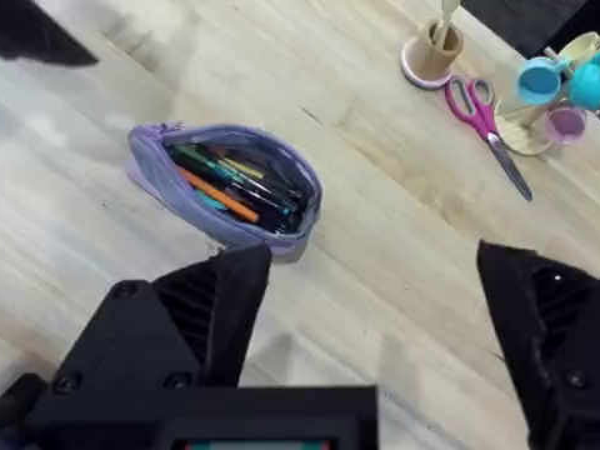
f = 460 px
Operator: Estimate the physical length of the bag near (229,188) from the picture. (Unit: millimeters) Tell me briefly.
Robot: The longest measurement of the bag near (229,188) is around 210 mm.
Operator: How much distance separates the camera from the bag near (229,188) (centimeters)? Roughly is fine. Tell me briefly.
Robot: The distance from the camera to the bag near (229,188) is 51 cm.
